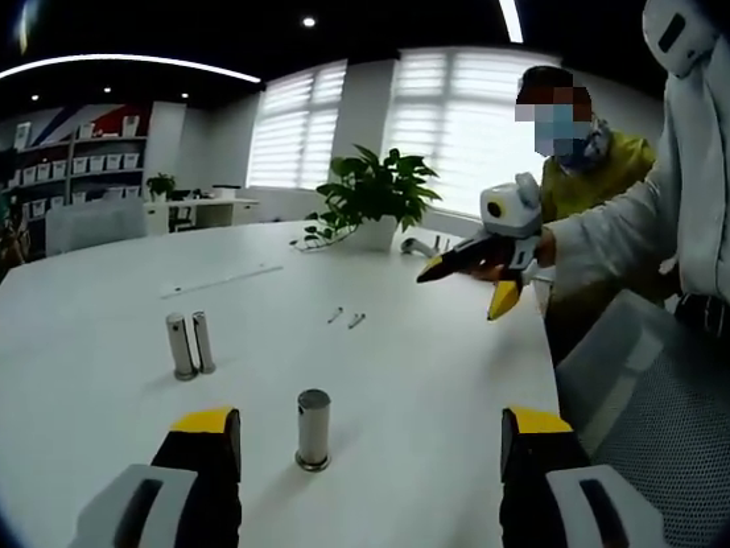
the lone pin at (312,427) depth estimate - 15.0 cm.
est. distance the lone pin at (312,427) to point (281,462) - 5.0 cm.
depth reading for point (454,87) - 215.9 cm.
